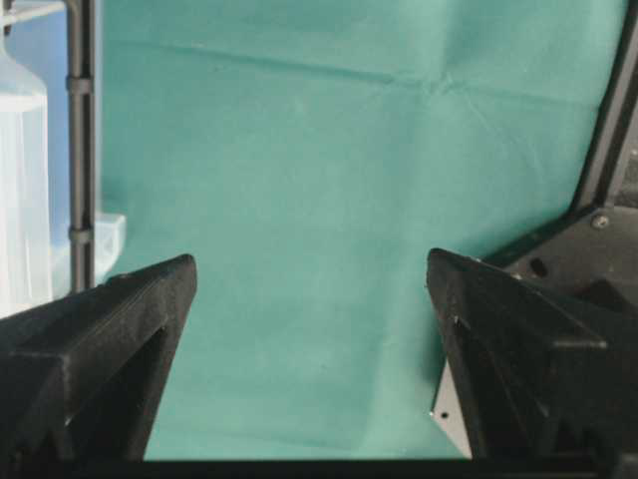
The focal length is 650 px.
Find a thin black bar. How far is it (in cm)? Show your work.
Pixel: (81, 151)
Endpoints: (69, 146), (95, 146)
Apparent size = 95 - 69 = 26 px
Actual size ~ 1.0 cm
Distance from the camera = focal length * actual size / apparent size = 650 * 1.0 / 26 = 25.0 cm
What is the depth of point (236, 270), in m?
0.38
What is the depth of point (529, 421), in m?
0.11
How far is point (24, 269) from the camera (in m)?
0.20
